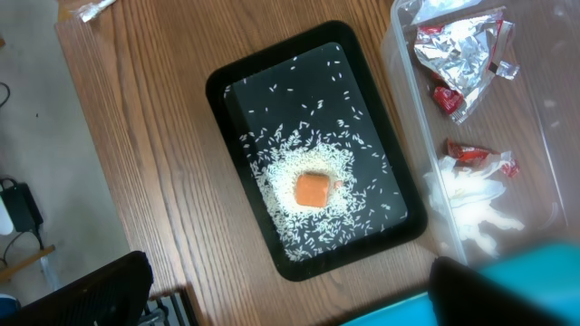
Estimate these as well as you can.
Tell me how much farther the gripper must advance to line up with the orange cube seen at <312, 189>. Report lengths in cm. 23.5
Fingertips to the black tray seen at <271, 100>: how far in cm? 30.9
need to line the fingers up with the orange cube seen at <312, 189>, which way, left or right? right
